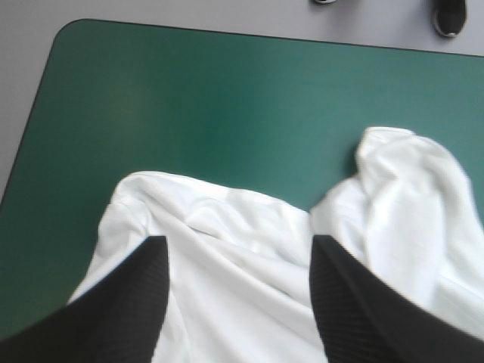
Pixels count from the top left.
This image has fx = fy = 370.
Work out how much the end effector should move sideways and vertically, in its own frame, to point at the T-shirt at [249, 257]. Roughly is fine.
0.01m right, 0.12m down
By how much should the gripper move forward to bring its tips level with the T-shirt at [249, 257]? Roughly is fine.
Approx. 0.17m
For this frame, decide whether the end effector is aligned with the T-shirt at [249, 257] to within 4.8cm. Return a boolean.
False
